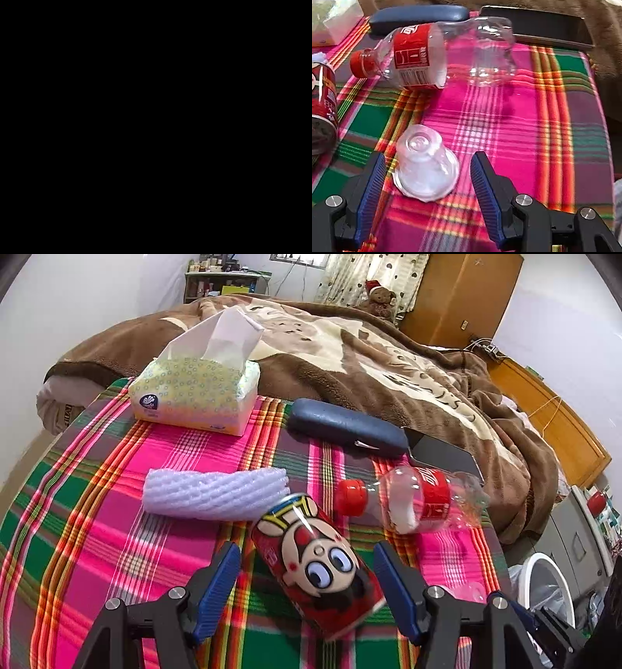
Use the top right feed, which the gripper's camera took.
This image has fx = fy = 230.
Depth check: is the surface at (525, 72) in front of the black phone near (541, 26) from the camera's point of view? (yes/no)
Yes
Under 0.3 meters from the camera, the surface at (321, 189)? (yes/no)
Yes
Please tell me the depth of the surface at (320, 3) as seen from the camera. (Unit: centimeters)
25.5
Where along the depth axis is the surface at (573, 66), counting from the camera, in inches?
8.7
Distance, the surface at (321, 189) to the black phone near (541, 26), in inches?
11.8
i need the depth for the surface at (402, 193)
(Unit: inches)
5.8
